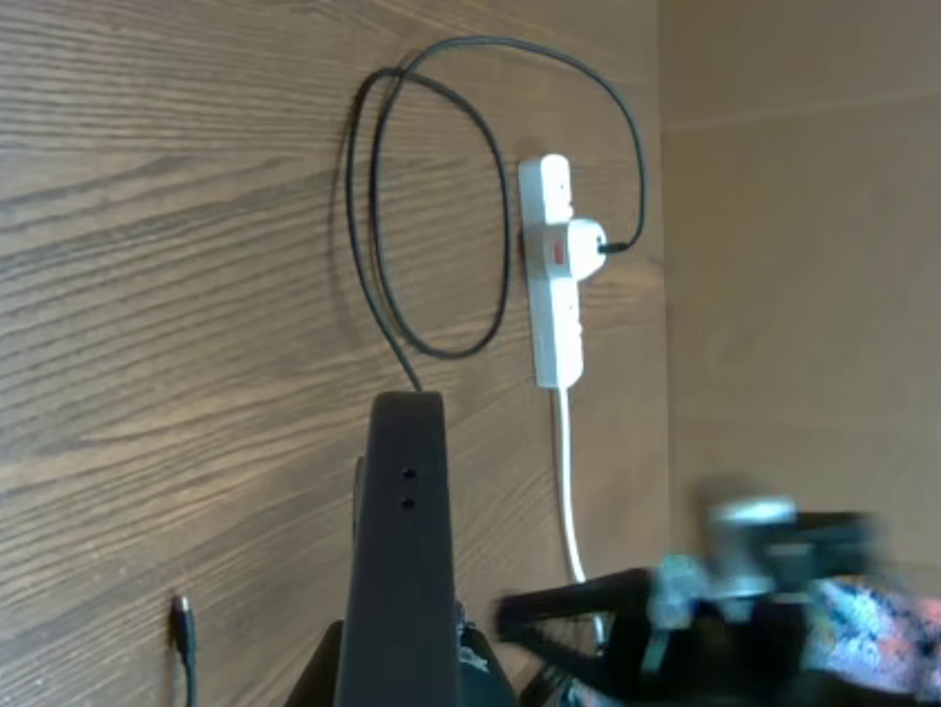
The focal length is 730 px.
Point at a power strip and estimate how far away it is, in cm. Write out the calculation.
Position in the image: (564, 238)
Endpoints: (558, 154), (573, 382)
Apparent size = √((573 - 558)² + (382 - 154)²) = 228 px
True size ≈ 20.7 cm
Distance from the camera = focal length × true size / apparent size = 730 × 20.7 / 228 = 66.3 cm
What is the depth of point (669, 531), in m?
1.055
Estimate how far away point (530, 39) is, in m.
0.638
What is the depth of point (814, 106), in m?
0.839
